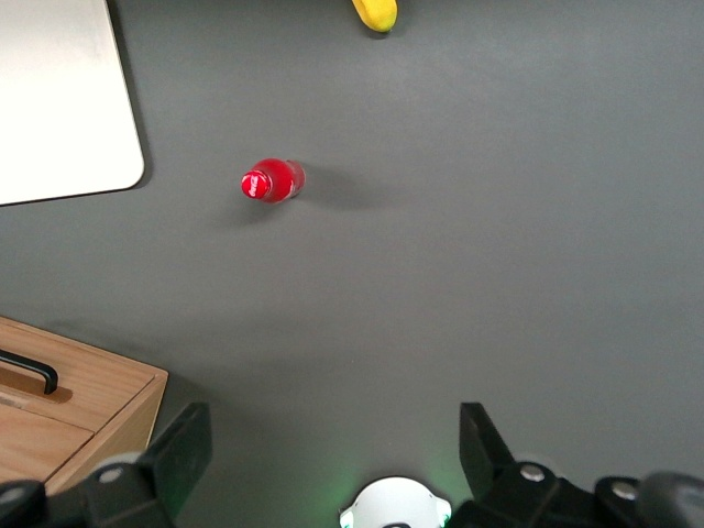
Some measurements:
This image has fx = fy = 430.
Between the spot at (314,362) and the cabinet at (105,402), the distance is 292 mm.
In this image, the depth of the cabinet at (105,402) is roughly 565 mm.
The camera sees the black handle at (50,376) at a depth of 544 mm.
Between the spot at (354,317) and the black handle at (50,376), the distance is 414 mm.
In camera coordinates, the spot at (24,497) has a depth of 93 mm.
From where the picture was taken, the spot at (314,362) is about 668 mm away.
Going straight from the spot at (653,24) to the spot at (77,320) covers 924 mm.
From the lens, the spot at (354,317) is about 652 mm away.
